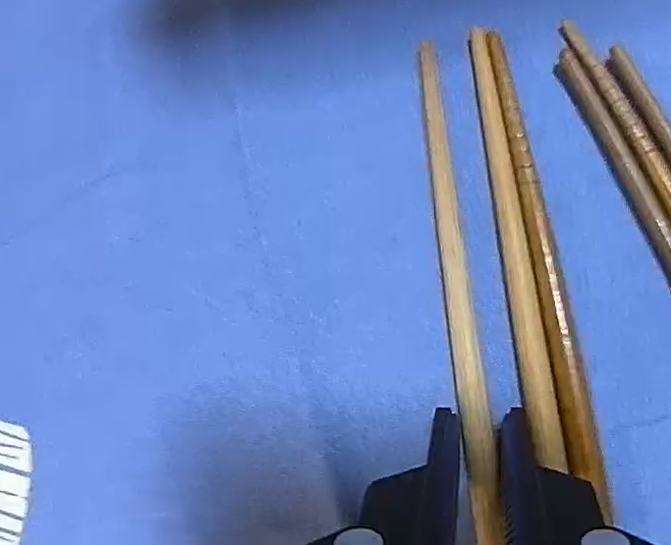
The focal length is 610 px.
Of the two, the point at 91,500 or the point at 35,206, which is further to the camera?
the point at 35,206

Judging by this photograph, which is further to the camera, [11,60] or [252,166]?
[11,60]

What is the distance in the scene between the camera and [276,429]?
136mm

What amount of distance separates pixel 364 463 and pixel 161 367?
0.055 meters

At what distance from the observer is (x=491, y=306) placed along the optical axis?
132 millimetres

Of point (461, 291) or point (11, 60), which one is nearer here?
point (461, 291)

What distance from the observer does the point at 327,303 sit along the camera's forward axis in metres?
0.140

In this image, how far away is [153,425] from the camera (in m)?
0.143

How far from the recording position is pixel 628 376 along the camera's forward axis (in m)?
0.122

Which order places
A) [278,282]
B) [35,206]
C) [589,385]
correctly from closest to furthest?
[589,385] → [278,282] → [35,206]

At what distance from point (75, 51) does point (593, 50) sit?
0.159 meters

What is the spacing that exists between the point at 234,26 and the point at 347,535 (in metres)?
0.140

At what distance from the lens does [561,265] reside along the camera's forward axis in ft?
0.428

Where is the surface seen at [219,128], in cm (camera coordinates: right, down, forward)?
(-3.2, -3.8, 15.7)

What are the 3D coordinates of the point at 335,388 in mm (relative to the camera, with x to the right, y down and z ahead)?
(0, 26, 135)

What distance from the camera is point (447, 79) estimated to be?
0.147 metres

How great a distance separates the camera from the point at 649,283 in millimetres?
125

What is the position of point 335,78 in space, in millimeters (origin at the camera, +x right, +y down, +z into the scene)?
(-1, -51, 153)

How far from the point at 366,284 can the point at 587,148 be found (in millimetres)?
62

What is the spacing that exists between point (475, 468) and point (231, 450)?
57 mm

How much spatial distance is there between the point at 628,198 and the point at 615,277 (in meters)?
0.020

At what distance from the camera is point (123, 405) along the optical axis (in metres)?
0.146

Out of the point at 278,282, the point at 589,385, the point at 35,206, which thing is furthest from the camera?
the point at 35,206
